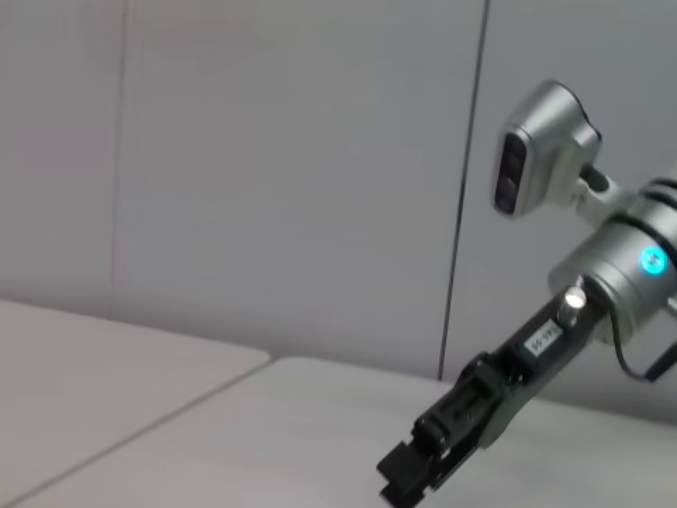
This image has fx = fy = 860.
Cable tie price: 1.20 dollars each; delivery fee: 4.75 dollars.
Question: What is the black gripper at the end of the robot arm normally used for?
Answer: It is normally used for grasping and holding objects.

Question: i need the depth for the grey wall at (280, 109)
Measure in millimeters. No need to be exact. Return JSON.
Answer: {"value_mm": 881}

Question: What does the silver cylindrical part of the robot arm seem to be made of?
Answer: It seems to be made of metal.

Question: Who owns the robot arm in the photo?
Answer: Can't tell from the photo.

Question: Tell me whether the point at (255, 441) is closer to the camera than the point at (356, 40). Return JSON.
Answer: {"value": true}

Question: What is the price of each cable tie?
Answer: Each cable tie costs 1.20 dollars.

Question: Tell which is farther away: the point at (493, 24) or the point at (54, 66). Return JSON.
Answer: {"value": "point at (54, 66)"}

